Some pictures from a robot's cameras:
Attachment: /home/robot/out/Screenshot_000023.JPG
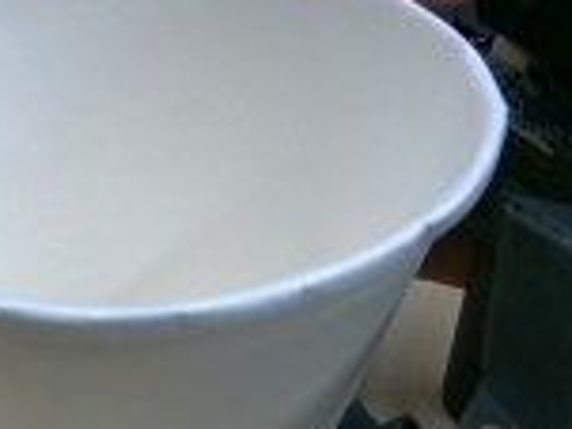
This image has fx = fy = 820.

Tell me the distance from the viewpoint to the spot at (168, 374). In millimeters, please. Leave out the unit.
75

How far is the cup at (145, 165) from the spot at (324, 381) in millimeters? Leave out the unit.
46

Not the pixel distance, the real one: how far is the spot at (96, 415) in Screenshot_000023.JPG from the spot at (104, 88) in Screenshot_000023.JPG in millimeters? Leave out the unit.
50

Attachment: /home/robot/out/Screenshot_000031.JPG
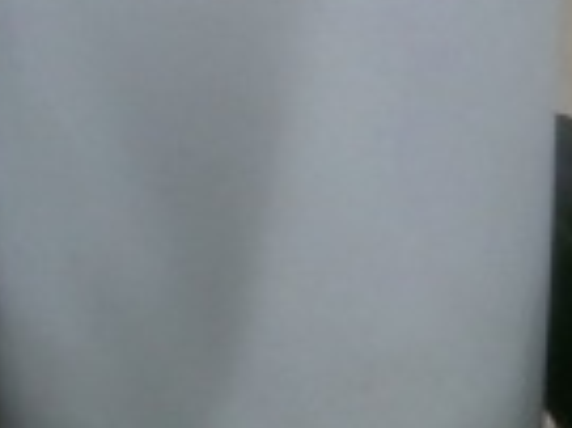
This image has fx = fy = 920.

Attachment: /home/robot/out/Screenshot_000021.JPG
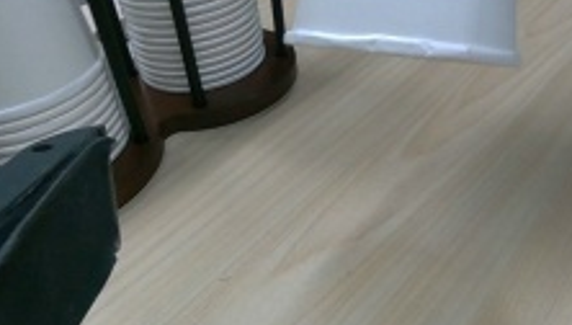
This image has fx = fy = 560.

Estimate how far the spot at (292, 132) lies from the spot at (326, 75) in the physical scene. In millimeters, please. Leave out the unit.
59

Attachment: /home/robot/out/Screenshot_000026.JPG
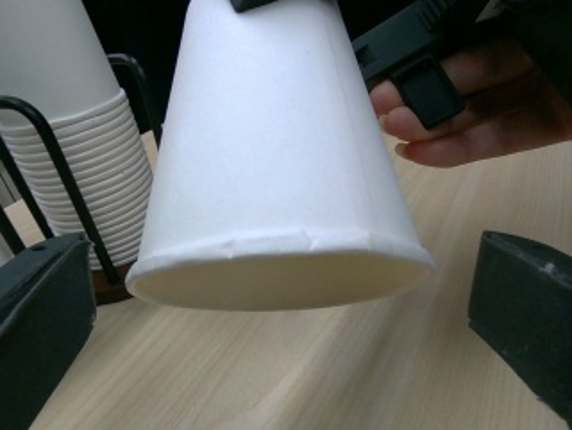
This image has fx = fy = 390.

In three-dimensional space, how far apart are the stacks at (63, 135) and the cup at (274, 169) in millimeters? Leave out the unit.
172

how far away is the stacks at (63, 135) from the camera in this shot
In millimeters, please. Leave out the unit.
194

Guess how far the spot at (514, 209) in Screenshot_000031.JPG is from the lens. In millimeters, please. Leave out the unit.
63

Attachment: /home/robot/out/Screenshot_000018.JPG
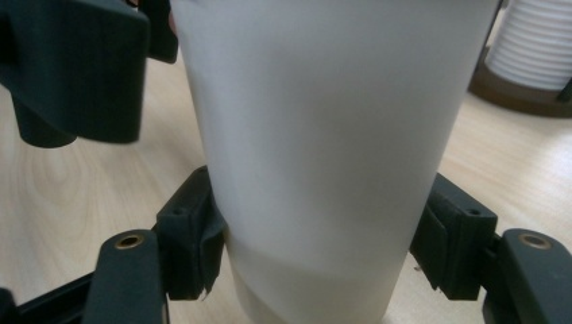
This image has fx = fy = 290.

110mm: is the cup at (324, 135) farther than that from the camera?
no

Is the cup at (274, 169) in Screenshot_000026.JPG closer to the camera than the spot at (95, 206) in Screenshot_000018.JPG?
yes

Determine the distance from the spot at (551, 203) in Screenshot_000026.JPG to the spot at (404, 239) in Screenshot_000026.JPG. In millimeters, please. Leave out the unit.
254

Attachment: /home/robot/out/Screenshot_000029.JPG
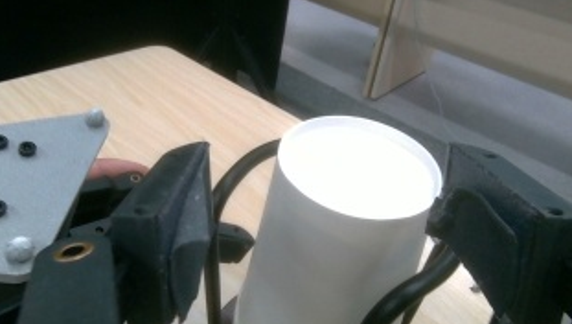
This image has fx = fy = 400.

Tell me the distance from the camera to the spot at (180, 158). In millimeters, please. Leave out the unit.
88

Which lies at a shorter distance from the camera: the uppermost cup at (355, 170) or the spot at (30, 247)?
spot at (30, 247)

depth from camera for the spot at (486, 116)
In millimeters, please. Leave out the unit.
1612

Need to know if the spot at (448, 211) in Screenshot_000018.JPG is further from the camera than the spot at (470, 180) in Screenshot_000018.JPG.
no

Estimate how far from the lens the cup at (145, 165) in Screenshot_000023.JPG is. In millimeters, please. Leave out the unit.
126

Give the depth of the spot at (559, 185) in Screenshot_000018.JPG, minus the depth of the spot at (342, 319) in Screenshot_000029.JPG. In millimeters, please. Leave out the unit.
27

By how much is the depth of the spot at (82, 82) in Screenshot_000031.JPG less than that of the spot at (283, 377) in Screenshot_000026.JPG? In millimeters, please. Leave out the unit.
126

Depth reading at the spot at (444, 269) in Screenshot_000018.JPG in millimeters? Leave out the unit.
68

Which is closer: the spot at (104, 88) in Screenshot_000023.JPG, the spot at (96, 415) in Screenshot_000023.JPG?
spot at (96, 415) in Screenshot_000023.JPG

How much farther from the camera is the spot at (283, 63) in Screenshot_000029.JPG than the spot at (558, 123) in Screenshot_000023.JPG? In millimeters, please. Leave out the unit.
1677

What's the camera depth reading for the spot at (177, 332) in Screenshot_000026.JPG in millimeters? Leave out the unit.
207

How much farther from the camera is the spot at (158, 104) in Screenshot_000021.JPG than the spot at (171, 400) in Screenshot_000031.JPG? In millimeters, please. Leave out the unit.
247

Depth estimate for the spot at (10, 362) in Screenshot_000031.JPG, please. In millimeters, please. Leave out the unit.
60

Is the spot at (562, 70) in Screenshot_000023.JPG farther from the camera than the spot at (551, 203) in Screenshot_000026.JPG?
no

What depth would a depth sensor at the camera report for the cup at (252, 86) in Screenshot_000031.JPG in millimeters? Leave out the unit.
52

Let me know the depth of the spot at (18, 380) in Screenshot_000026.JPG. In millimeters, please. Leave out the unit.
66

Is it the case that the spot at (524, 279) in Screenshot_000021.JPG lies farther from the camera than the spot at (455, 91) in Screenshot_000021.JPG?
no

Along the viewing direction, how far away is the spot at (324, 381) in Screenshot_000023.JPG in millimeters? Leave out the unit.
99

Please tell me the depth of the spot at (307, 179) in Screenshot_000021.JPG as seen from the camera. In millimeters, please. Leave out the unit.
258

